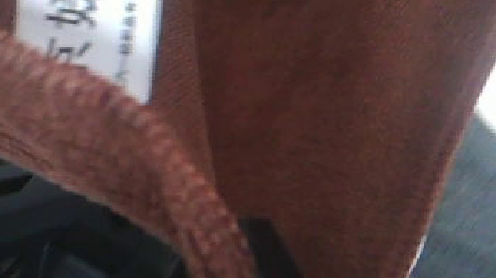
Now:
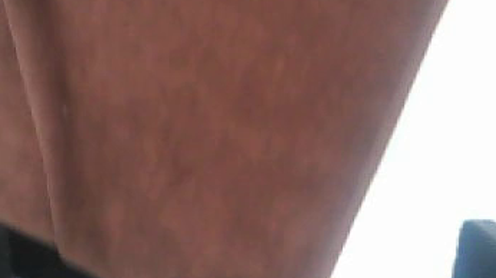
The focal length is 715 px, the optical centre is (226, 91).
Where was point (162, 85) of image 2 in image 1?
out of view
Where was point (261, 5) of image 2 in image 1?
out of view
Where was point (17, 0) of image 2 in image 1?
out of view
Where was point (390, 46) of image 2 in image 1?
out of view
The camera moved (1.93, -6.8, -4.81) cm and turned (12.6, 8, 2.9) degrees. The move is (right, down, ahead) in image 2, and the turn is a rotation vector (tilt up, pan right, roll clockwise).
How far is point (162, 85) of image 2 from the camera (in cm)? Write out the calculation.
In image 1: out of view, so can't triangulate
Depth by eye ≈ 30.2 cm
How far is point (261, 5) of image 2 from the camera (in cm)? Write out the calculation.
In image 1: out of view, so can't triangulate
Depth by eye ≈ 28.8 cm
